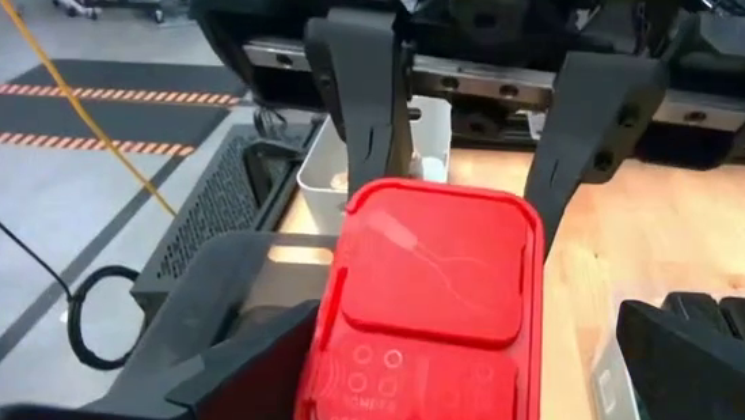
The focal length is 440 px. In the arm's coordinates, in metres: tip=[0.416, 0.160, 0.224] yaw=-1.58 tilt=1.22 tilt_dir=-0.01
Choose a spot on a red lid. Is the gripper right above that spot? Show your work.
Red lid: at (429, 326)
Going straight down, the gripper lands at: (472, 325)
Error right in the image ≈ -0.010 m
Error up in the image ≈ -0.015 m
Image right, in the arm's axes = (cos(yaw), sin(yaw)) = (cos(-1.58), sin(-1.58)) = (-0.009, -1.000)
Image up, in the arm's axes = (-sin(yaw), cos(yaw)) = (1.000, -0.009)
Move = error right · image right + error up · image up = -0.010 · (-0.009, -1.000) + (-0.015) · (1.000, -0.009) = (-0.015, 0.010) m
Goal = tip + move = (0.416, 0.160) + (-0.015, 0.010) = (0.401, 0.170) m
Distance to move = √((-0.015)² + 0.010²) = 0.018 m
Lined up (within 0.02 m)? 0.018 < 0.02, so yes
